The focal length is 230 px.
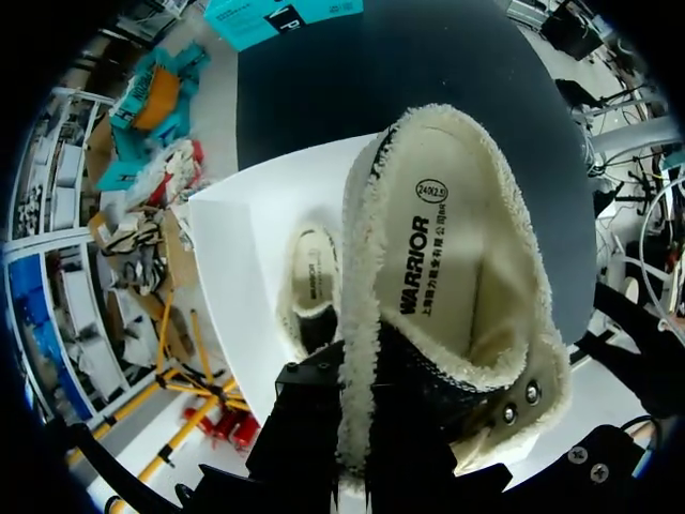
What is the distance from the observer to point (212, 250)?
0.234 m

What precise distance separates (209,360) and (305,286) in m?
1.584

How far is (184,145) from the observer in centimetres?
98.0

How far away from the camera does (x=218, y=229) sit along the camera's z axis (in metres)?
0.250

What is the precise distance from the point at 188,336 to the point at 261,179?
1665 mm

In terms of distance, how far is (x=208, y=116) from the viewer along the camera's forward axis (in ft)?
3.360

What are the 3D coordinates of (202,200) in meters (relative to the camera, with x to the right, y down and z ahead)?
(-0.167, -0.072, 0.213)

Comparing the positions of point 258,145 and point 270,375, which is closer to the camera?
point 270,375

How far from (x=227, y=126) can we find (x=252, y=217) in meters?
1.174

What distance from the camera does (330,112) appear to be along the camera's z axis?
300mm

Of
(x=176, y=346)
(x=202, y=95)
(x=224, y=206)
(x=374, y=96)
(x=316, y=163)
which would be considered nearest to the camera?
(x=316, y=163)

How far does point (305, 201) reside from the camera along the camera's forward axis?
321mm

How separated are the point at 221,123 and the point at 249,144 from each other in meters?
1.149

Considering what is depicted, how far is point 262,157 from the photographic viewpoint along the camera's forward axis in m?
0.322

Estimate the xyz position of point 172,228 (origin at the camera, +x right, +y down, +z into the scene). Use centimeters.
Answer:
(-111.8, -22.5, 110.8)

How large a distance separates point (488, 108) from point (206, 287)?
50.0cm

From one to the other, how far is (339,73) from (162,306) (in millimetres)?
1811

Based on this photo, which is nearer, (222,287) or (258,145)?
(222,287)

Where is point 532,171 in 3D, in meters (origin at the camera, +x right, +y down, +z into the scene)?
(0.325, -0.163, 0.278)

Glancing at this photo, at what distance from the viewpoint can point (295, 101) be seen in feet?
0.986

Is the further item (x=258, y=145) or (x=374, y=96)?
(x=258, y=145)

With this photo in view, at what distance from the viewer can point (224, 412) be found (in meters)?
1.195

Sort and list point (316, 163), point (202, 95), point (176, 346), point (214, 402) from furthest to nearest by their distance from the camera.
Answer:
1. point (176, 346)
2. point (202, 95)
3. point (214, 402)
4. point (316, 163)
